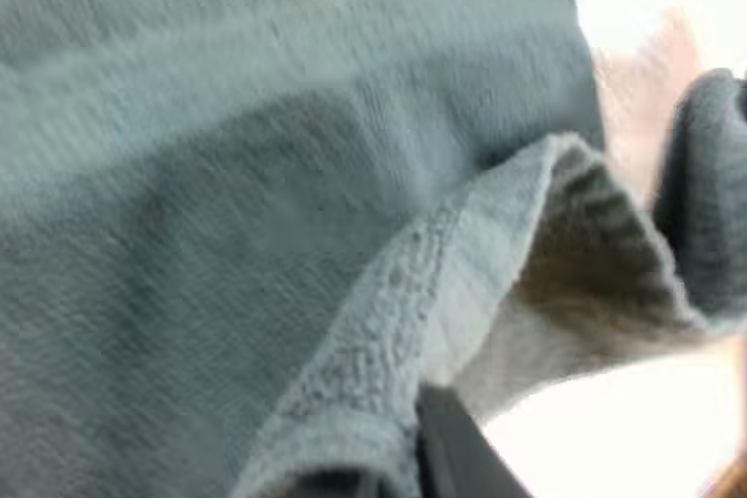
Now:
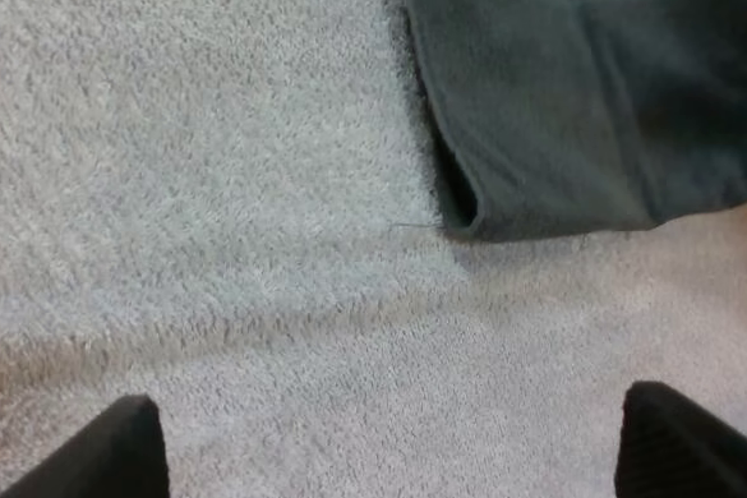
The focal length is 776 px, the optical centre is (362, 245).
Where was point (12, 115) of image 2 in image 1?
out of view
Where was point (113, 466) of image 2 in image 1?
on the gripper
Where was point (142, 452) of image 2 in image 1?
on the gripper
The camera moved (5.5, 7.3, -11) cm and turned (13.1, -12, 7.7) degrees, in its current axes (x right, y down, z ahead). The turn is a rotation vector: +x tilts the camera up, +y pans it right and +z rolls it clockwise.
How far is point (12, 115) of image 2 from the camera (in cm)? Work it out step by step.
Same point in image 1: out of view, so can't triangulate
Estimated depth ≈ 24.8 cm
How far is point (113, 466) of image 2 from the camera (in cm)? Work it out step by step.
Same point in image 1: it moves with the camera, so can't triangulate
Estimated depth ≈ 8.2 cm
